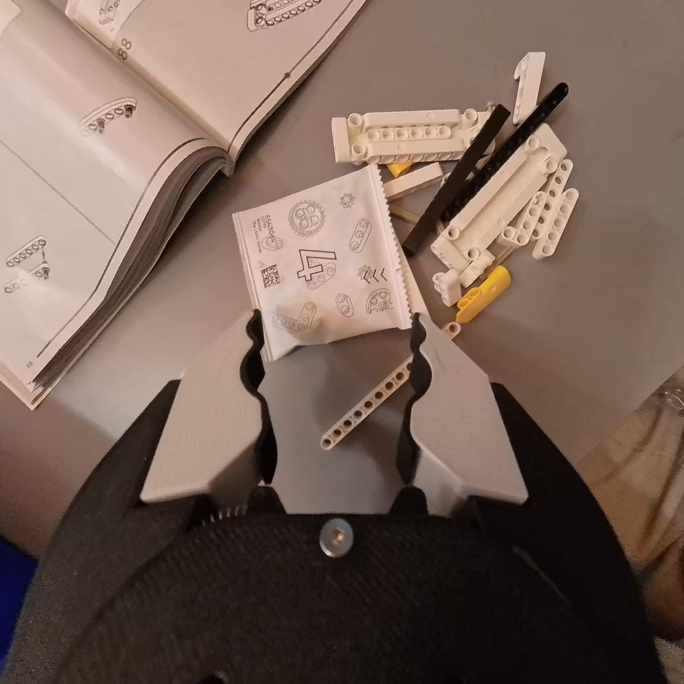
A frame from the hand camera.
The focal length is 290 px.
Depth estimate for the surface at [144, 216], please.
approx. 14.3 cm
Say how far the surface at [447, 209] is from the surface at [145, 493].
approx. 17.7 cm
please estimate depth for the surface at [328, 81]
approx. 16.9 cm
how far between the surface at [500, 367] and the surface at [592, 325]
approx. 5.7 cm
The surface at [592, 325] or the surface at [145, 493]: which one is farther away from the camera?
the surface at [592, 325]
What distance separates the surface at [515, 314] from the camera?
approx. 16.7 cm
